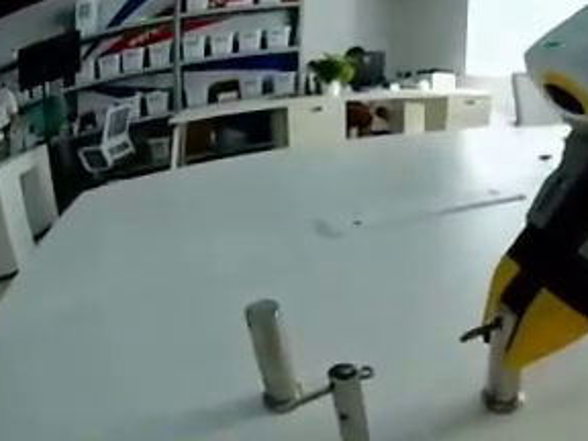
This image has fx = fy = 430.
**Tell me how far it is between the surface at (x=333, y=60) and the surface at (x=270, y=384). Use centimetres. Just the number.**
324

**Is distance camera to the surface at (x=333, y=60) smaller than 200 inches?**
Yes

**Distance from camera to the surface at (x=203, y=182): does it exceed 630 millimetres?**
Yes

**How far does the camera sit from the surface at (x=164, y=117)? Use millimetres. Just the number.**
4726

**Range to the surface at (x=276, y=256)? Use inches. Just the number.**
18

